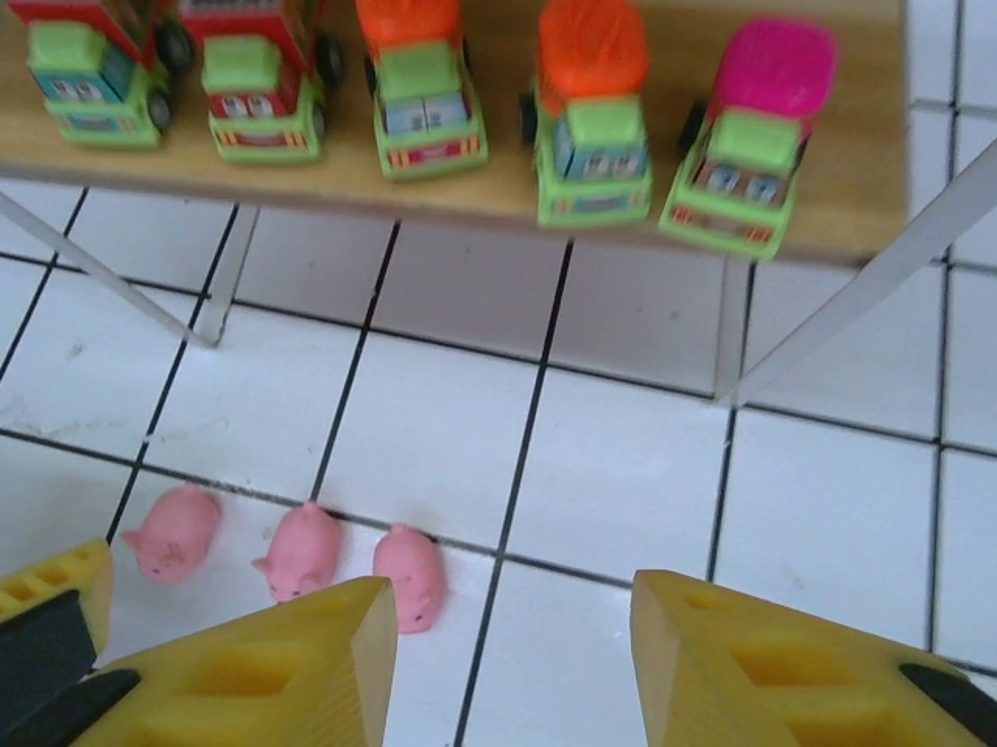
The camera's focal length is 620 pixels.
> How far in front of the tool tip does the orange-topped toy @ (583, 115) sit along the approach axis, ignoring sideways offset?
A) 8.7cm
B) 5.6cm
A
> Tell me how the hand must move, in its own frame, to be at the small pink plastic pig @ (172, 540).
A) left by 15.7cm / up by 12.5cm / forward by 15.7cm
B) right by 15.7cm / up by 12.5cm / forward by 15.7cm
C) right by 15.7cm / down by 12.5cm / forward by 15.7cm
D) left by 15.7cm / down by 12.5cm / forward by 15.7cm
D
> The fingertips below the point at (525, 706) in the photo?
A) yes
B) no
B
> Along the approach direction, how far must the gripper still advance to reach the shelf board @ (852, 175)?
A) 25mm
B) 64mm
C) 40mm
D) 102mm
D
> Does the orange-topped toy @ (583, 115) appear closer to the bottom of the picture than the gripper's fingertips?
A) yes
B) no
B
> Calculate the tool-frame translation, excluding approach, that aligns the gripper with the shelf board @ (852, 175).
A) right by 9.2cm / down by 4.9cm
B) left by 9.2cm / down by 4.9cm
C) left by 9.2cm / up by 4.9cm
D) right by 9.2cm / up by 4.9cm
D
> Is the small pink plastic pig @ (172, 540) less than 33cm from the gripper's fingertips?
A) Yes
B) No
A
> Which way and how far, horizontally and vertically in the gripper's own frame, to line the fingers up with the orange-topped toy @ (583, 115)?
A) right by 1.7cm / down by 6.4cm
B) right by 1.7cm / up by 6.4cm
B
